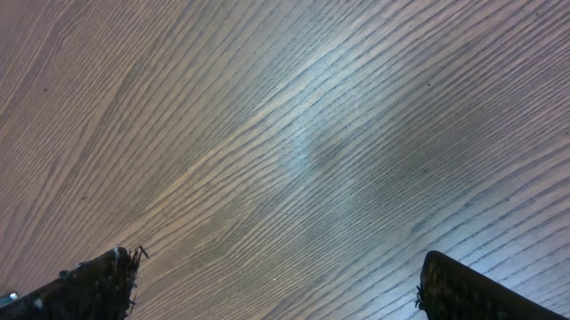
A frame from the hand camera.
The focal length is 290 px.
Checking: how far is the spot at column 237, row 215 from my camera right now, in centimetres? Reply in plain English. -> Judging by eye, the spot at column 237, row 215 is 29.0 cm from the camera.
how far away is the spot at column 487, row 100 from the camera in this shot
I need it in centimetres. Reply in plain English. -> The image puts the spot at column 487, row 100 at a depth of 21.4 cm.
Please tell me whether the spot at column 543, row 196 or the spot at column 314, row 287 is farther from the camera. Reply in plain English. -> Of the spot at column 543, row 196 and the spot at column 314, row 287, the one with the larger depth is the spot at column 314, row 287.
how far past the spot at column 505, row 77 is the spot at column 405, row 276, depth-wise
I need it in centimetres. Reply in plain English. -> Behind the spot at column 505, row 77, at a greater camera distance, sits the spot at column 405, row 276, by 4.3 cm.
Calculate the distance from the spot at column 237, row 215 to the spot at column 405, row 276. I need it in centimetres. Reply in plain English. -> In the real scene, the spot at column 237, row 215 and the spot at column 405, row 276 are separated by 16.4 cm, point to point.
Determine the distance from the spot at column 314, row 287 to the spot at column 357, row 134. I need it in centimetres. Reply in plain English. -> The distance separating the spot at column 314, row 287 and the spot at column 357, row 134 is roughly 15.3 cm.
